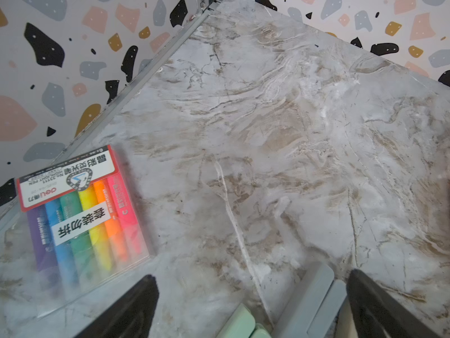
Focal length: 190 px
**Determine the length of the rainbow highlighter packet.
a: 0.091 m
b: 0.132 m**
b: 0.132 m

